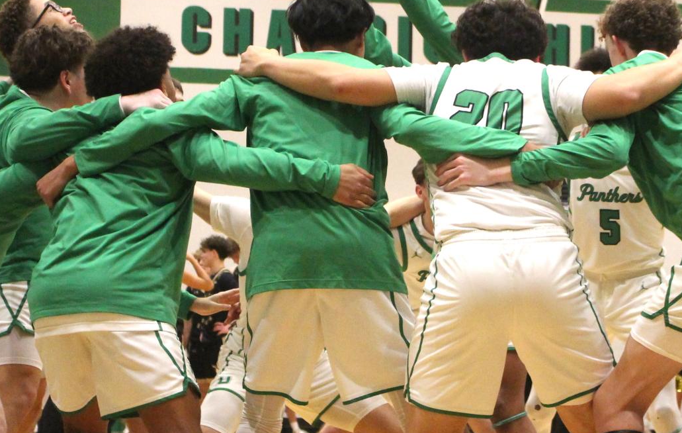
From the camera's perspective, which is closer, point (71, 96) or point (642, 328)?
point (642, 328)

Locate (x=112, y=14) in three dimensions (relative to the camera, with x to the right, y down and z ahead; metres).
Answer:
(-2.91, -2.58, 16.56)

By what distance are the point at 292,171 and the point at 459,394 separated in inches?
32.0

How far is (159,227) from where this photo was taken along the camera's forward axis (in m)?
3.86

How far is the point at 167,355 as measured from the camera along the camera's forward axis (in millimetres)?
3693

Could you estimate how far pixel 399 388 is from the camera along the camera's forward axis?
3.81m

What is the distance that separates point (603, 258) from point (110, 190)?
2.52m

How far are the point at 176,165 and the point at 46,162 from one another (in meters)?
0.47

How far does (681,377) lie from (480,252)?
349 inches

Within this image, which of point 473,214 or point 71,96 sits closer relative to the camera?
point 473,214

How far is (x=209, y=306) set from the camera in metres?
5.79

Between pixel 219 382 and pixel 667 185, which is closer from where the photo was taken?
pixel 667 185

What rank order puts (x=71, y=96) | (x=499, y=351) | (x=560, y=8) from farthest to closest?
(x=560, y=8)
(x=71, y=96)
(x=499, y=351)

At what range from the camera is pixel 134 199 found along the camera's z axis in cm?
386

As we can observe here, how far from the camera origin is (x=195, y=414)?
3.75 m

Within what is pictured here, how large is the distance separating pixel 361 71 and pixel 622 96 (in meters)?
0.78

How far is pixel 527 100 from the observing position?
3.79m

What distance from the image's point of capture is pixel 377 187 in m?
3.91

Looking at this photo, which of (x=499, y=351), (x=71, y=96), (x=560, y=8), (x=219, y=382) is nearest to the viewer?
(x=499, y=351)

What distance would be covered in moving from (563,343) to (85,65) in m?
1.83

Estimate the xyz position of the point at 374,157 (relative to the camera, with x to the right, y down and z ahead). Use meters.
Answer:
(0.11, -0.19, 4.05)

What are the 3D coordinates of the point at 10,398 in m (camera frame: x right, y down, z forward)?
(-1.20, 0.66, 4.64)

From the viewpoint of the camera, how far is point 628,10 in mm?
4238
